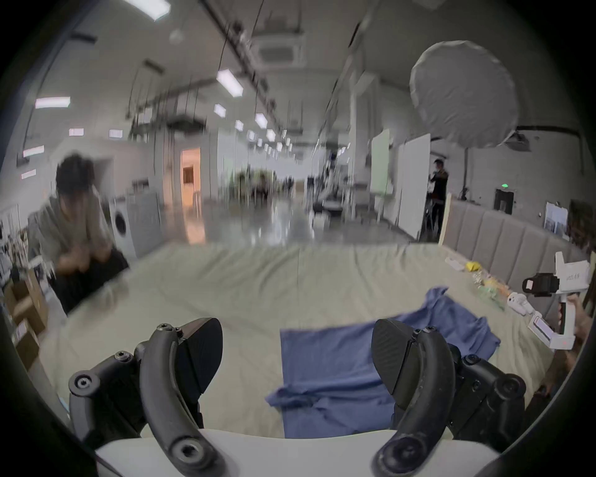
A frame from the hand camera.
| distance camera to point (219, 210) | 5.14 m |
| point (311, 234) range from camera | 2.89 m |
| measured depth of point (243, 109) | 5.95 m |
| point (344, 179) distance to camera | 3.92 m |
| closer to viewer point (376, 157) vs point (244, 196) | point (376, 157) |
| depth of point (208, 129) | 5.78 m |
